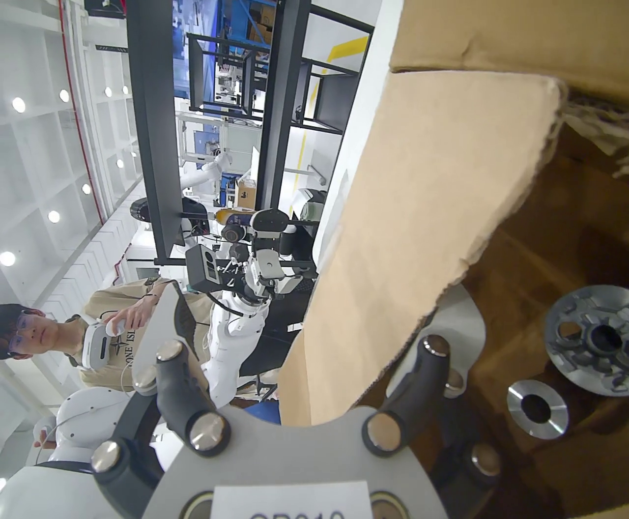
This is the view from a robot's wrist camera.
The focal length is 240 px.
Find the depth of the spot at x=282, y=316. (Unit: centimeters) 95.2 cm
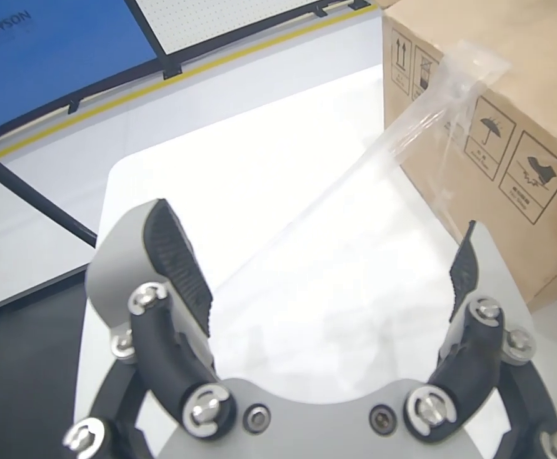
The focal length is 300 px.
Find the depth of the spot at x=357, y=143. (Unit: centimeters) 37.5 cm
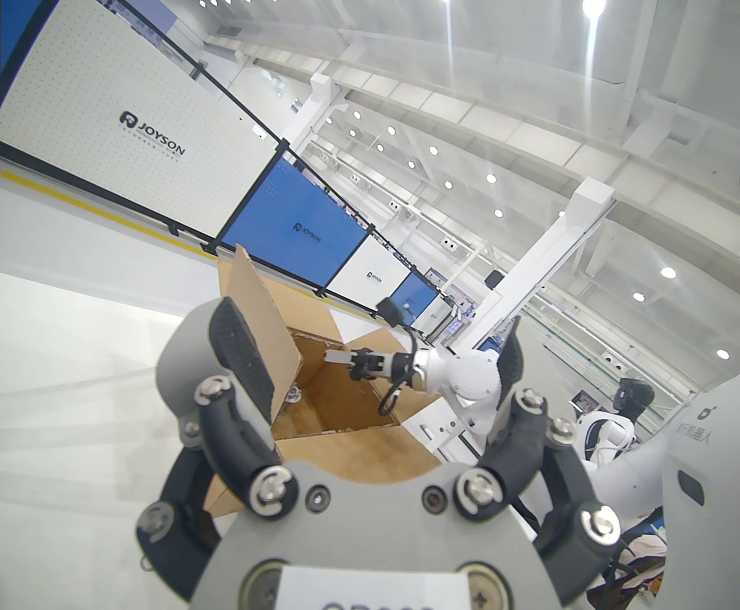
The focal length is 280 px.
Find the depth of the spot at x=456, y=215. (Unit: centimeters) 937.6 cm
